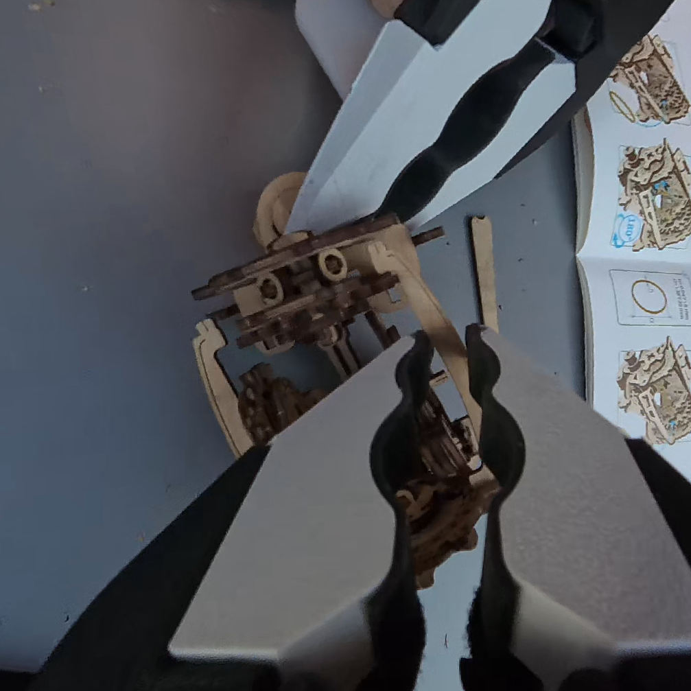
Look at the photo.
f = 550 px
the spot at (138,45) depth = 20.7 cm.
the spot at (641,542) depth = 6.8 cm.
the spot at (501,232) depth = 22.3 cm.
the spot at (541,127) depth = 18.3 cm.
